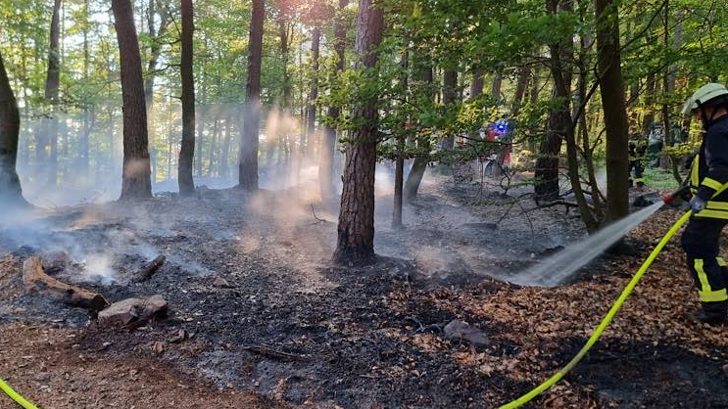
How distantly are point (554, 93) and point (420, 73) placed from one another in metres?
2.10

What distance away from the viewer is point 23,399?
9.44ft

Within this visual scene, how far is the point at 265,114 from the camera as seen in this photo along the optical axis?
81.8 feet

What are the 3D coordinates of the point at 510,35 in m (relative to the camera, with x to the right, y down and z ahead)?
(1.25, -1.44, 3.69)

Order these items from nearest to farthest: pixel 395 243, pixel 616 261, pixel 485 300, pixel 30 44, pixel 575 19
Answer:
pixel 575 19, pixel 485 300, pixel 616 261, pixel 395 243, pixel 30 44

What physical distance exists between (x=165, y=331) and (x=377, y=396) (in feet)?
7.08

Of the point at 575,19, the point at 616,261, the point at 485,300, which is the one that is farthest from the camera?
the point at 616,261

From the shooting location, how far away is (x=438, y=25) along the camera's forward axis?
4515 mm

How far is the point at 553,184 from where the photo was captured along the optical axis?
9.26 meters

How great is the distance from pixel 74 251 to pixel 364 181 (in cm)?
413

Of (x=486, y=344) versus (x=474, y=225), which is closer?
(x=486, y=344)

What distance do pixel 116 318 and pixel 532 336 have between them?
3912 millimetres

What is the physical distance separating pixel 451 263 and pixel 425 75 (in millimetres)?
3341

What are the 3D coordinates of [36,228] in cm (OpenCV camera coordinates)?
(-523, 38, 676)

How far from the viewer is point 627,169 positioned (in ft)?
19.4

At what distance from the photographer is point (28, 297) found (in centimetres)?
456

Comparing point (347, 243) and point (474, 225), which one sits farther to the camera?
point (474, 225)

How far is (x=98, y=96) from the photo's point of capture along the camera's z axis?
2431 centimetres

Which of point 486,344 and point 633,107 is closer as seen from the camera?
point 486,344

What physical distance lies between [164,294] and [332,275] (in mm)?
2109

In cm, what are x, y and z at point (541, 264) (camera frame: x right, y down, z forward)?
(259, 88, 638)

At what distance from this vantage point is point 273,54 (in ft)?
59.5

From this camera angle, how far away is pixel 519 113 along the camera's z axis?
16.6ft
